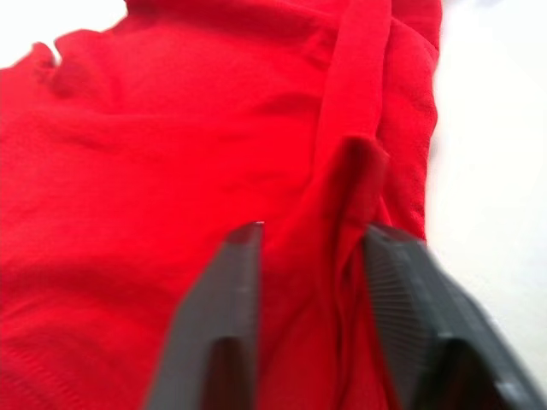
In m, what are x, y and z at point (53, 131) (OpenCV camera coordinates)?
(-0.105, -0.035, 0.159)

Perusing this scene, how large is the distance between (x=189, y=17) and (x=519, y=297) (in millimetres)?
207

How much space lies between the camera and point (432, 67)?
147mm

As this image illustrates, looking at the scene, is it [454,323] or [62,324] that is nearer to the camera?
[454,323]

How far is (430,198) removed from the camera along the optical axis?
4.67 inches

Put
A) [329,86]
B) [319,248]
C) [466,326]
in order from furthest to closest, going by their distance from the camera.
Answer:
[329,86] > [319,248] > [466,326]

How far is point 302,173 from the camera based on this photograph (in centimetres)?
12.2

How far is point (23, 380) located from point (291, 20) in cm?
18.2

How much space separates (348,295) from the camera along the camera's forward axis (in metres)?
0.09

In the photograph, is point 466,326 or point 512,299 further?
point 512,299

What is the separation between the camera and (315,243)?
0.09 m

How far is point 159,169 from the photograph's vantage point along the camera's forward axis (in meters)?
0.14

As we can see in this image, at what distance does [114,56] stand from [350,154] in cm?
16.2

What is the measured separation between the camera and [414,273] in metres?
0.07

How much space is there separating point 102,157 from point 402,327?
0.438 ft

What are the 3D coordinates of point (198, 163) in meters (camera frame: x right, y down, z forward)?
(-0.030, -0.016, 0.134)

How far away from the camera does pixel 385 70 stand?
5.44 inches

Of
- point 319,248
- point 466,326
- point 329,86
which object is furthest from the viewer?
point 329,86

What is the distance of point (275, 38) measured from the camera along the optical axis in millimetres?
172

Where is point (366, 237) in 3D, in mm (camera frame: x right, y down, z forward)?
(23, 8, 83)

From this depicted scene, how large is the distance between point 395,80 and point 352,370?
0.11 m

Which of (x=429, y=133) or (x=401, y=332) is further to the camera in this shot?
(x=429, y=133)

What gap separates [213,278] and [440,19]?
175 millimetres
